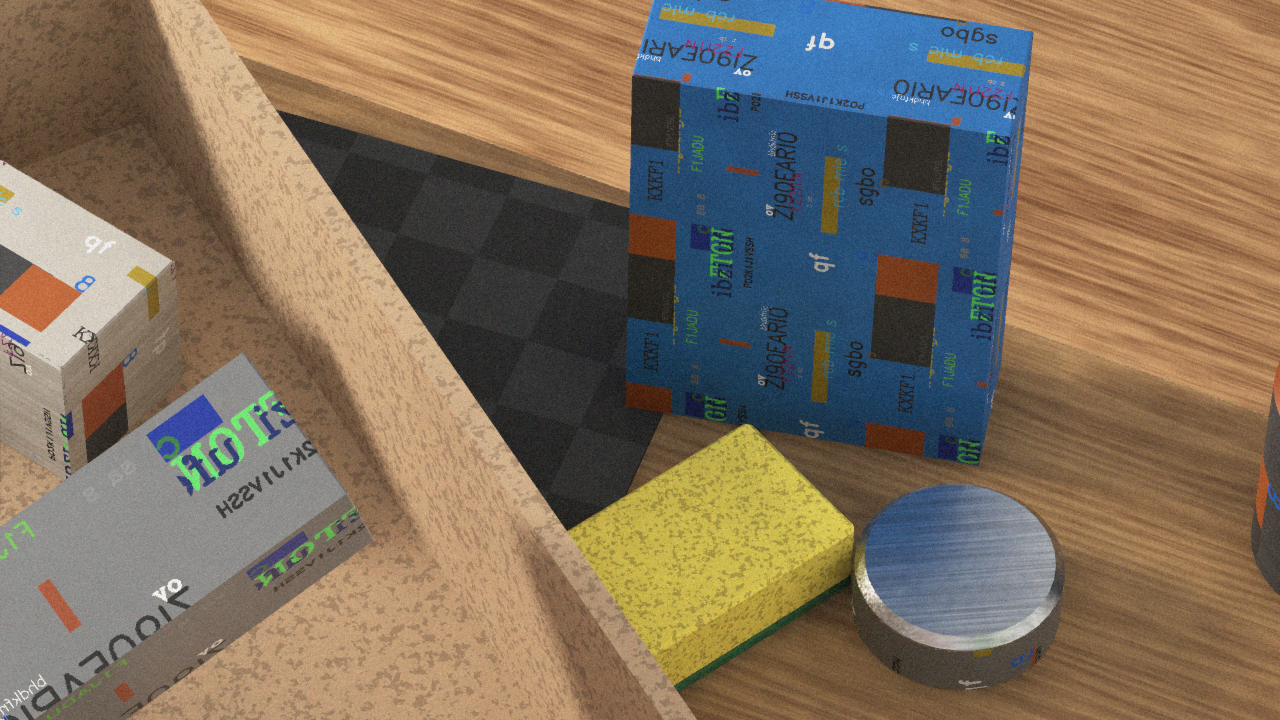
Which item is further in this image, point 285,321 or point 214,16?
point 214,16

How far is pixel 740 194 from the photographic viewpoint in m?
2.299

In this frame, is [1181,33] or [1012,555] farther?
[1181,33]

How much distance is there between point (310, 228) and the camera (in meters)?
2.340

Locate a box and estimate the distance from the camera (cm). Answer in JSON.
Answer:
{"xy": [824, 219], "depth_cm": 230.0}

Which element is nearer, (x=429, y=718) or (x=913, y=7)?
(x=429, y=718)

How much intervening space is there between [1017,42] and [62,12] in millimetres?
425

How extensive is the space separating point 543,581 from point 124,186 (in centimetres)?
34.9

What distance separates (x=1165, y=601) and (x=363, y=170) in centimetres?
40.4

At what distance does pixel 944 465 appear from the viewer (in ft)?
7.882

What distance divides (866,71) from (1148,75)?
123.7 cm

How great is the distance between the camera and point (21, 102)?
8.079ft

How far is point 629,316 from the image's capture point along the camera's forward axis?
237.1cm

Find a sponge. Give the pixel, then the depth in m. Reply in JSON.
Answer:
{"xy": [718, 553], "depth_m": 2.320}

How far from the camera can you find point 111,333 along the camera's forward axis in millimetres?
2346

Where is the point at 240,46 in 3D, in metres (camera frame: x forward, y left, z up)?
(3.481, 0.241, 0.189)

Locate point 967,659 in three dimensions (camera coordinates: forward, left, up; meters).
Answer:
(2.308, -0.131, -0.120)

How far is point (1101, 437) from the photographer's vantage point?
7.917ft

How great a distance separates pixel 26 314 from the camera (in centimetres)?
234.2
